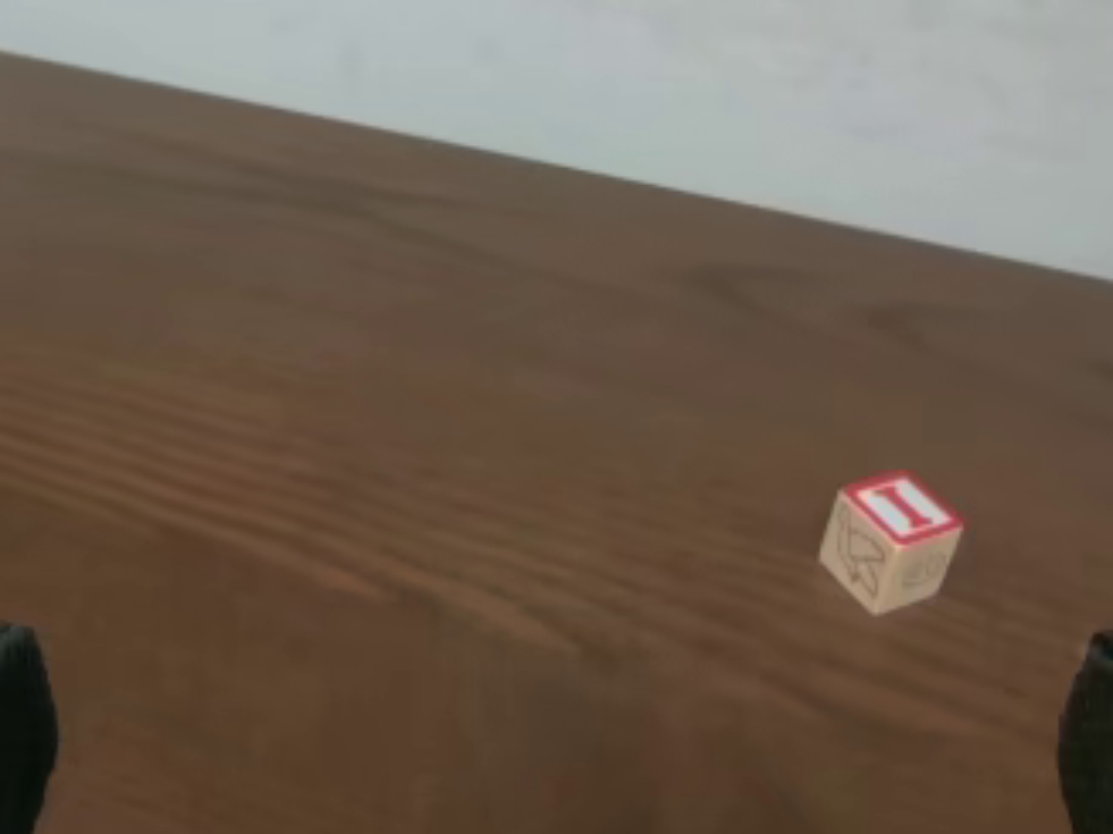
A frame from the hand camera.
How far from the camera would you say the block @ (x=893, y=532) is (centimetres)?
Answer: The block @ (x=893, y=532) sits about 34.7 centimetres away.
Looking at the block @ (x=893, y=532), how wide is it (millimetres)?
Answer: It measures about 41 millimetres.
